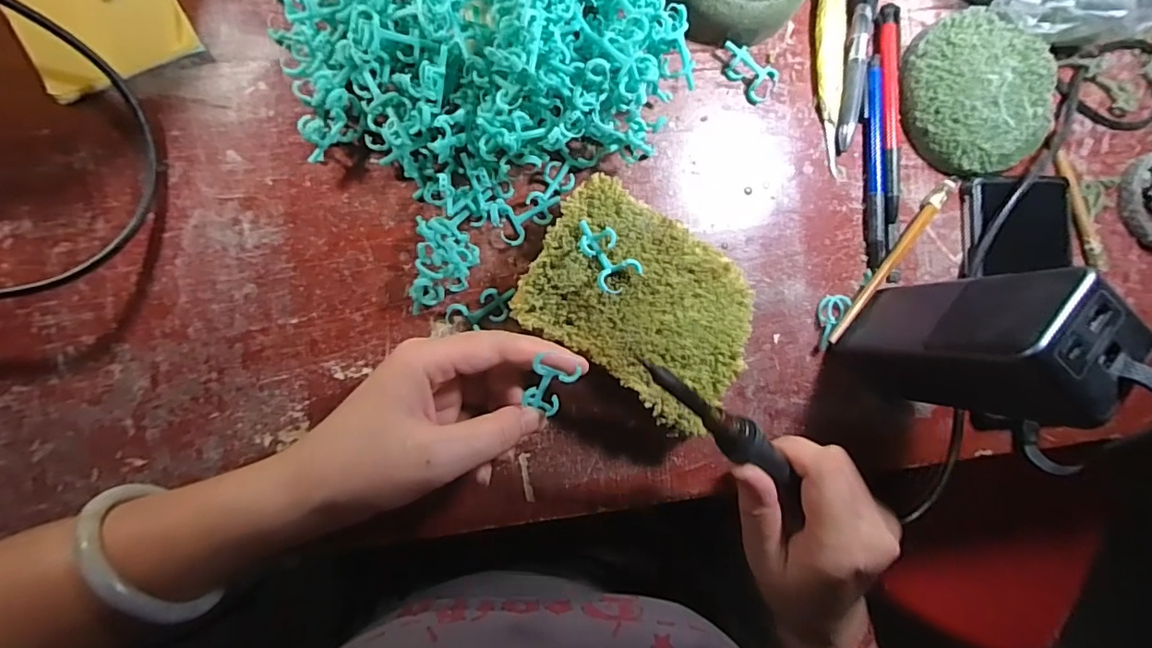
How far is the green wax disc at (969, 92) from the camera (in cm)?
34.2
